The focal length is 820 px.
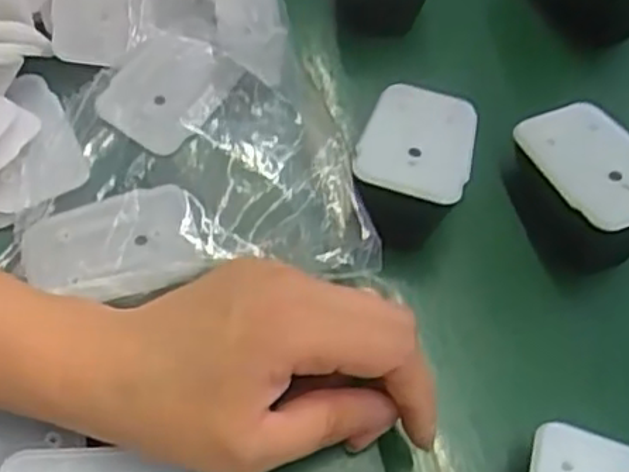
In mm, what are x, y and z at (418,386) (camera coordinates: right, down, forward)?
(34, 50, 274)

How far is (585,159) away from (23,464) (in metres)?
0.247

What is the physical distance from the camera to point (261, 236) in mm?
339

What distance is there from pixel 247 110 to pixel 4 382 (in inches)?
5.20

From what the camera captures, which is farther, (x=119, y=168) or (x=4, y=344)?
(x=119, y=168)

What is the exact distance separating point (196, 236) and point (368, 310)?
0.261 feet

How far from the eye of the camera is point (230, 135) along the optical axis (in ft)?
1.017

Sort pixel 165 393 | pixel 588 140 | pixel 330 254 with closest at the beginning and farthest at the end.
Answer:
pixel 165 393 < pixel 330 254 < pixel 588 140

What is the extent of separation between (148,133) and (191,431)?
14.6cm

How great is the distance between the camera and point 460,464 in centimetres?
31.5

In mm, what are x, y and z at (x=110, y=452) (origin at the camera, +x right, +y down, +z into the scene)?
(-71, 75, 282)

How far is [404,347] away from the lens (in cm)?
26.9

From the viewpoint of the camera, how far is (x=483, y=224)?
37.6cm

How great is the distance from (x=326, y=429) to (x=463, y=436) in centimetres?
6.9

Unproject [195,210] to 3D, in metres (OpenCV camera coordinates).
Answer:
(-0.047, -0.010, 0.320)

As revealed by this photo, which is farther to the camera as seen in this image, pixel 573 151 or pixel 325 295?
pixel 573 151

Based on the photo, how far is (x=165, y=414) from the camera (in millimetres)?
259

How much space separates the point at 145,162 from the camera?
34.8 centimetres

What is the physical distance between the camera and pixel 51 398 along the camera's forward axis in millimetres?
263

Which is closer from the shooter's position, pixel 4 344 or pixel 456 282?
pixel 4 344

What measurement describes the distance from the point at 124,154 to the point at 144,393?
0.125 metres

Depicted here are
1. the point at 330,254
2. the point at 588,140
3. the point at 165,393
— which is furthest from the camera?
the point at 588,140

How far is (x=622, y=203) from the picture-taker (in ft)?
1.065
